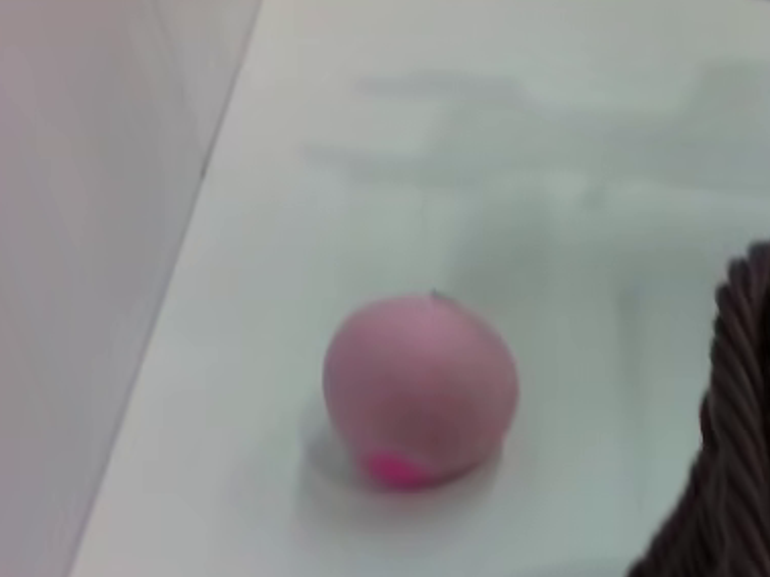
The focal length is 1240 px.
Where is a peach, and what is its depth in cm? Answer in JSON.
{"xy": [420, 392], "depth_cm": 45.7}
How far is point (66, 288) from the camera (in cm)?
48.2
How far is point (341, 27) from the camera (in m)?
0.768
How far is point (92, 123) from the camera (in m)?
0.508
